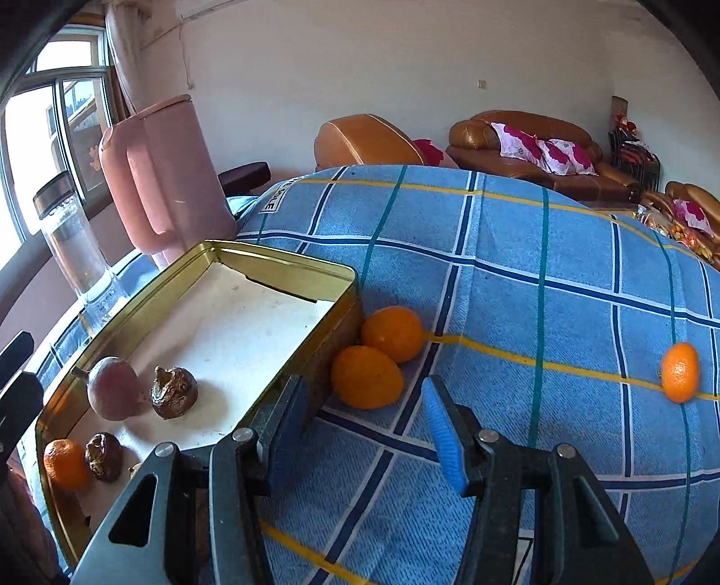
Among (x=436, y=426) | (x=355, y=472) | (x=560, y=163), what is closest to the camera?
(x=436, y=426)

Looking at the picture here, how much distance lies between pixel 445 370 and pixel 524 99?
10.424 ft

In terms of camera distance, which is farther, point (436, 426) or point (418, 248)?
point (418, 248)

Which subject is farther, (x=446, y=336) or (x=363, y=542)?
(x=446, y=336)

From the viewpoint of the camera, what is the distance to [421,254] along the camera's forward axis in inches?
9.31

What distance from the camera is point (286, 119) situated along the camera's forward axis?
1.784 m

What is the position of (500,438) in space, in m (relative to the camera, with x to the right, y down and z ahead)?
(0.042, 0.039, 0.071)

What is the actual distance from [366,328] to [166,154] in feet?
0.962

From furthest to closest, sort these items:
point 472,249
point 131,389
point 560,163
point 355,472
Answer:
point 560,163 > point 472,249 > point 131,389 > point 355,472

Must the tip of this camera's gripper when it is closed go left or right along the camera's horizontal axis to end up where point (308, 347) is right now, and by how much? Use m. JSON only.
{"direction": "left", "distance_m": 0.028}

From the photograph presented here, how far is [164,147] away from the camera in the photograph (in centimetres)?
20.8

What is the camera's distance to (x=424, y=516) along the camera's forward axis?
4.11 inches

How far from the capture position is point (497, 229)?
0.222 meters

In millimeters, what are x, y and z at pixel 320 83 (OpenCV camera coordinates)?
(-342, -1804, 1635)

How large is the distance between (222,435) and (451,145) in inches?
104.50

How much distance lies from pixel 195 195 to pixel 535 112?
3264 millimetres

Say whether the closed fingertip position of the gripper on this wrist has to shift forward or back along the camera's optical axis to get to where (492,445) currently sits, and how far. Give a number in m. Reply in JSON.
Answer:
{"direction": "back", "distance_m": 0.061}

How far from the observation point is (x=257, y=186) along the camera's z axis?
171.3 centimetres

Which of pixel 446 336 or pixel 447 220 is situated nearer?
pixel 446 336

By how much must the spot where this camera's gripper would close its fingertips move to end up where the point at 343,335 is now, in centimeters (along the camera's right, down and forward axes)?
(-1.3, -2.2, 2.9)

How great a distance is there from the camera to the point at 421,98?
1.841m

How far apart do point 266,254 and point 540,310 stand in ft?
0.743

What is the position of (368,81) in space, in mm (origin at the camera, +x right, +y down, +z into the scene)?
(46, -1866, 1690)

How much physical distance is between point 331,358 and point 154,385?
132 millimetres

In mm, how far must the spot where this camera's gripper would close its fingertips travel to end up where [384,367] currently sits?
21

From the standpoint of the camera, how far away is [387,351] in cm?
16.1

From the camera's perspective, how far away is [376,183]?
280 millimetres
